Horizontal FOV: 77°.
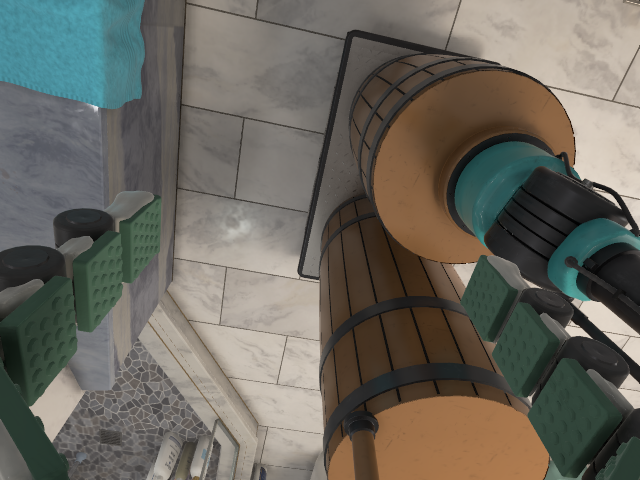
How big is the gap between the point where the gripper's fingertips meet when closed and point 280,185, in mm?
1375

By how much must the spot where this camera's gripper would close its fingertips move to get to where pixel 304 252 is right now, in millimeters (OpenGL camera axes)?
(-56, -41, -1296)

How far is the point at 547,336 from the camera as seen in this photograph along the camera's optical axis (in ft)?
0.357

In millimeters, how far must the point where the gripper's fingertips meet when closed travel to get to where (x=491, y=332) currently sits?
65

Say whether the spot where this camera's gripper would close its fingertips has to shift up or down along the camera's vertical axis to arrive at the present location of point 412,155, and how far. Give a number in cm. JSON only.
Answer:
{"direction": "up", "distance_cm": 15.2}

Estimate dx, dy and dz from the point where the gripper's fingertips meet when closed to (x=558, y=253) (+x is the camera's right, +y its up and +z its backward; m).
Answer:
(0.284, -0.012, -0.330)

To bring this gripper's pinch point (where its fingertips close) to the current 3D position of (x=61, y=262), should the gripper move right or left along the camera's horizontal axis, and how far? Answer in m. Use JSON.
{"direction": "left", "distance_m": 0.060}

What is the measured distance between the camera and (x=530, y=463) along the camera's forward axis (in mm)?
642

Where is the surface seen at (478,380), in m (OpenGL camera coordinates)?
(0.237, -0.210, -0.600)

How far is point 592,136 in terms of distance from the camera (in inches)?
56.12

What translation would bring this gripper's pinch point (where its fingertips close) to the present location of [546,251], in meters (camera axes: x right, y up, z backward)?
(0.279, -0.010, -0.347)

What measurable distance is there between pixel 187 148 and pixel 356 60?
26.34 inches

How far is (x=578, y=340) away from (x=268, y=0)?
1380 millimetres

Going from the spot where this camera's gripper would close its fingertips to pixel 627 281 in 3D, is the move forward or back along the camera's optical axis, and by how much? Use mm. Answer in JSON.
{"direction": "forward", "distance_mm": 266}

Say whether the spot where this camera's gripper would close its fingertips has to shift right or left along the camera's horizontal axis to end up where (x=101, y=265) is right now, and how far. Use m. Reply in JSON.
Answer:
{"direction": "left", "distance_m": 0.057}

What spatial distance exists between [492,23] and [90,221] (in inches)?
57.87

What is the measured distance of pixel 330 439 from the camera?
655 millimetres

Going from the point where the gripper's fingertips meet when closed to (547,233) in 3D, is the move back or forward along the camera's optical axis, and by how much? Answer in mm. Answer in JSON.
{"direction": "forward", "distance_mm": 343}

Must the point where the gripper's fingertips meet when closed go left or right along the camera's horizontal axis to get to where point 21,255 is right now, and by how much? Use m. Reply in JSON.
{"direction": "left", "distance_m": 0.068}

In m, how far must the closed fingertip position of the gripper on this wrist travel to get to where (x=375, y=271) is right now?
0.746
